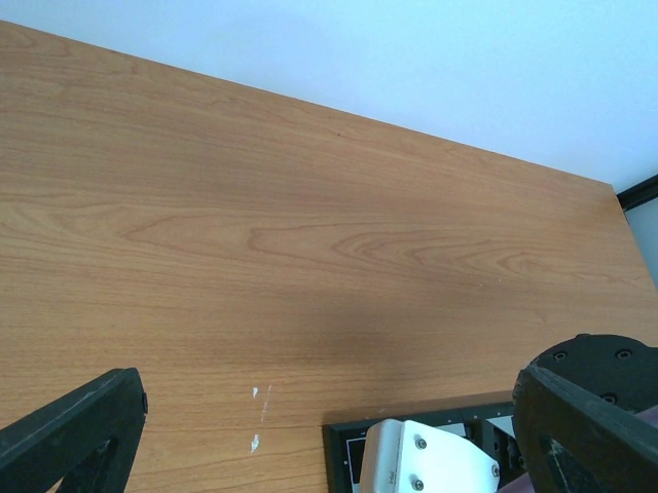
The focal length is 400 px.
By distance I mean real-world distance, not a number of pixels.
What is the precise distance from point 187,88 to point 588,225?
0.638 meters

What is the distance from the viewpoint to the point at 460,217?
530mm

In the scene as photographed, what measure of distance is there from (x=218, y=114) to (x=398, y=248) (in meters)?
0.248

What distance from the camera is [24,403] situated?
0.268 metres

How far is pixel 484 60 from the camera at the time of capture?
1.540 ft

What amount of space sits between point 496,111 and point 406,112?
0.127 metres

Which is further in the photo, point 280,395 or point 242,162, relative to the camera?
point 242,162

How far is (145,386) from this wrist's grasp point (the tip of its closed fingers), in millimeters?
257

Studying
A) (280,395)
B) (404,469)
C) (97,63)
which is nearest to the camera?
(404,469)

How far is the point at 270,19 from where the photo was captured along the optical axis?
1.323ft

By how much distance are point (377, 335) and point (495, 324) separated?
0.167m

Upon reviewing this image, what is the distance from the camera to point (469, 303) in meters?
0.474

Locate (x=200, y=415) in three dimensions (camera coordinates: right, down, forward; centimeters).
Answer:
(-9.6, 12.9, 30.9)

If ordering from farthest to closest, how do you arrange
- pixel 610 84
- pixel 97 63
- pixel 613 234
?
pixel 613 234, pixel 610 84, pixel 97 63

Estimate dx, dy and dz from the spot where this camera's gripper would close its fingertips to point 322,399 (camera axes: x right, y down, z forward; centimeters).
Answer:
(-0.3, 9.9, 25.9)

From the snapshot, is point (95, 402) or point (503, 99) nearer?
point (95, 402)

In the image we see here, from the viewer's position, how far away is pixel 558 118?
1.881ft

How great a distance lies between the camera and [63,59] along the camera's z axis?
0.383 metres

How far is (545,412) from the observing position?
3.17 inches

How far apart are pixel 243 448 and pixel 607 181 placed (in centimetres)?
78.3

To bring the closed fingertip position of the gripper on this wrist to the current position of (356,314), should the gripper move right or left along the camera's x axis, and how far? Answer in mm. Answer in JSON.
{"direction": "right", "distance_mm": 30}

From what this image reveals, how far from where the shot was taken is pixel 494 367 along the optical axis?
45.0 cm

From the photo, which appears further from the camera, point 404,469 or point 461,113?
point 461,113

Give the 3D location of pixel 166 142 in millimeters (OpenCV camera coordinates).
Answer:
(-156, -104, 393)

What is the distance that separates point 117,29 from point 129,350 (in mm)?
316

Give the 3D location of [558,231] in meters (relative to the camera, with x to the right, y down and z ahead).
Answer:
(0.359, -0.026, 0.613)

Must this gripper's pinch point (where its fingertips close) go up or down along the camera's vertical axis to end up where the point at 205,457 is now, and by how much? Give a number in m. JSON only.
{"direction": "down", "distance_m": 0.123}
